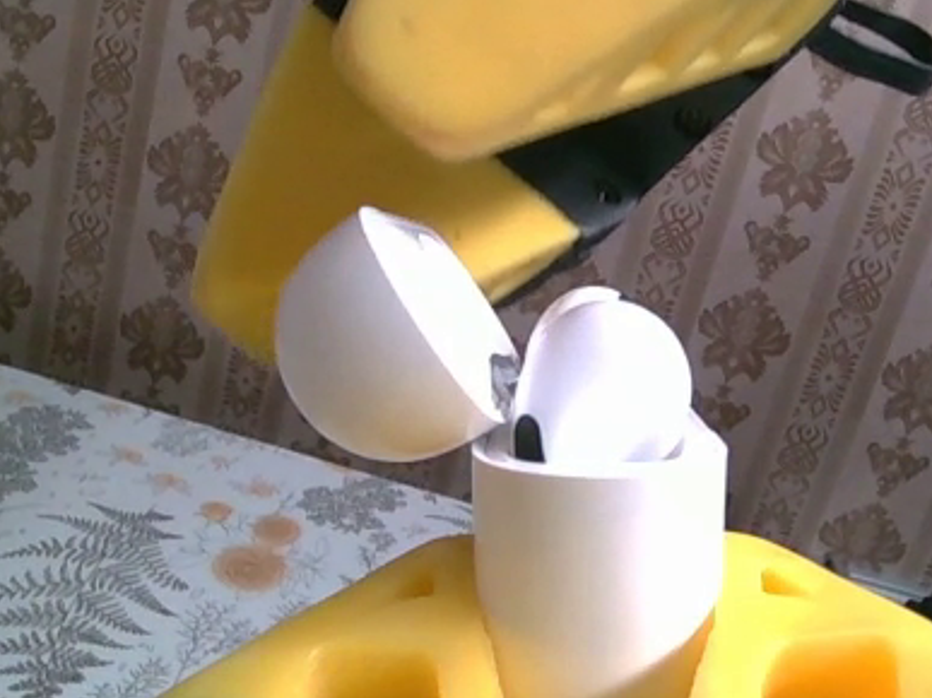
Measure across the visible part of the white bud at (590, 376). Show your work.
True span ≈ 1.4 cm
Edge pixels: (521, 376), (689, 376)
Span in the image = 689 - 521 = 168 px
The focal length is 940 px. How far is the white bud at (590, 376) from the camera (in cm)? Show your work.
Depth = focal length * true span / span in the image = 940 * 1.4 / 168 = 7.8 cm
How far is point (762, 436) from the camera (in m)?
0.708
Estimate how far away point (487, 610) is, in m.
0.073
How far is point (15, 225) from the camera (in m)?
0.712
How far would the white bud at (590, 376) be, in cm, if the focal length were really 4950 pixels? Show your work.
Depth = focal length * true span / span in the image = 4950 * 1.4 / 168 = 41.2 cm
